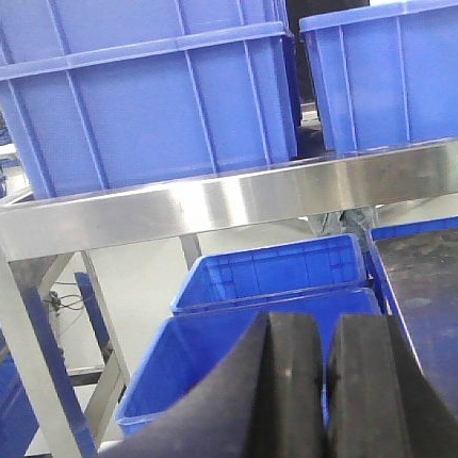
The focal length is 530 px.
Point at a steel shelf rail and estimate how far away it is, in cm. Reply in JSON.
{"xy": [26, 236], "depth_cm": 60.6}
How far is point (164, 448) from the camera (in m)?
0.069
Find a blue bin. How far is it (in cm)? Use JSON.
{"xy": [407, 71], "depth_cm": 61.8}
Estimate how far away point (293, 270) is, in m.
1.367
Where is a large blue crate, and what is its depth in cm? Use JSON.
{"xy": [189, 105], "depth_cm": 60.7}
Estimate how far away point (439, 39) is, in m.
0.607
